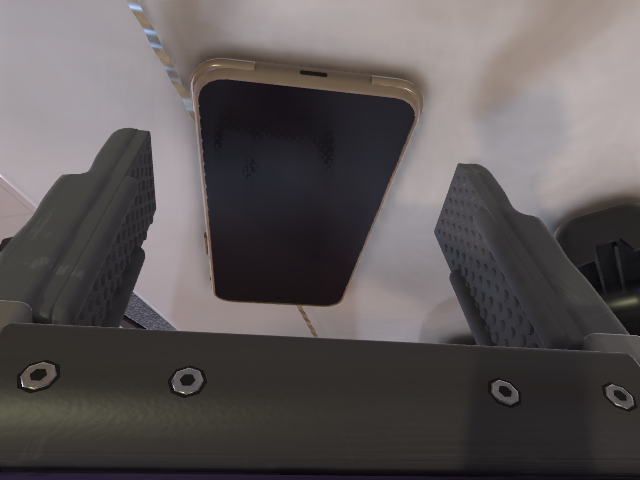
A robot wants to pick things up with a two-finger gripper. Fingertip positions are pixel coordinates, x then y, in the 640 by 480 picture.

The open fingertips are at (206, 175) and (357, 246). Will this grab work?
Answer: No

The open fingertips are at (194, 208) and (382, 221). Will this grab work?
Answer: Yes

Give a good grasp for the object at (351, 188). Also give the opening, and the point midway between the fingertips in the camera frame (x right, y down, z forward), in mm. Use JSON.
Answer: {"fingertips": [[194, 207], [381, 222]], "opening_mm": 90, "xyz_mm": [-14, -12, 225]}

